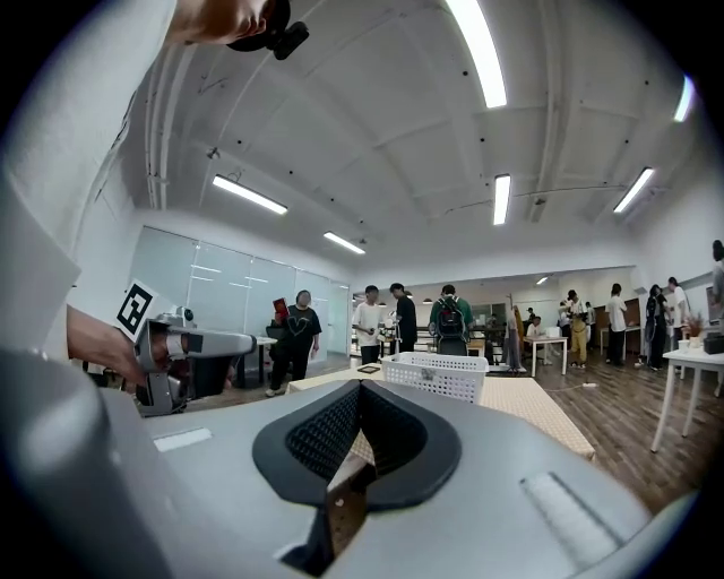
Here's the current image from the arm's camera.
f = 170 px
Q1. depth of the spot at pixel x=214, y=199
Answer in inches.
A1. 95 inches

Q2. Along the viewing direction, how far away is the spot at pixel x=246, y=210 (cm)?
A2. 294 centimetres

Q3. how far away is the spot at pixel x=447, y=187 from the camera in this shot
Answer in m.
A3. 2.80 metres

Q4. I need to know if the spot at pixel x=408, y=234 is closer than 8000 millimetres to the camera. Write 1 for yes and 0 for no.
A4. 1

